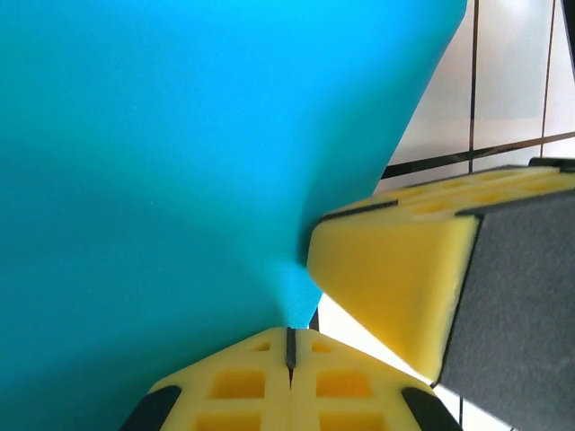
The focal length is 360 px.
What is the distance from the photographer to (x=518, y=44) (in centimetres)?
17.5

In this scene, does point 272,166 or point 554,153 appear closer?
point 272,166

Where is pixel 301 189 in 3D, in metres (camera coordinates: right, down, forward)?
(0.004, -0.007, 0.092)

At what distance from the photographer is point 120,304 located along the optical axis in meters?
0.07

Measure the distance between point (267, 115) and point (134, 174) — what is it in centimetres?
3.3

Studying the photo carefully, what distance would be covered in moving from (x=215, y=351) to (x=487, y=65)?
162 millimetres

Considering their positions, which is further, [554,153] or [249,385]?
[554,153]

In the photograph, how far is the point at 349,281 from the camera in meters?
0.08

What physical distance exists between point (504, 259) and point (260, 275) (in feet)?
0.17

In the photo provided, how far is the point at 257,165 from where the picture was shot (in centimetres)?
8.2

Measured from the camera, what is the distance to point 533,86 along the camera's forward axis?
0.639ft

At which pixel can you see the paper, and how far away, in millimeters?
(181, 180), 71 millimeters

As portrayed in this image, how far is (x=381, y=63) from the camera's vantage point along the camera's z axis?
0.351 ft

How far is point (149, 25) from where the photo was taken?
6.3 centimetres

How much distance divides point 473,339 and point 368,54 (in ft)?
0.26

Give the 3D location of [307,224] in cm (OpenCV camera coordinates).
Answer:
(0.6, 0.2, 9.5)

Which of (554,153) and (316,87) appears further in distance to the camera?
(554,153)

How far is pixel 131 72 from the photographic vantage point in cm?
6.2
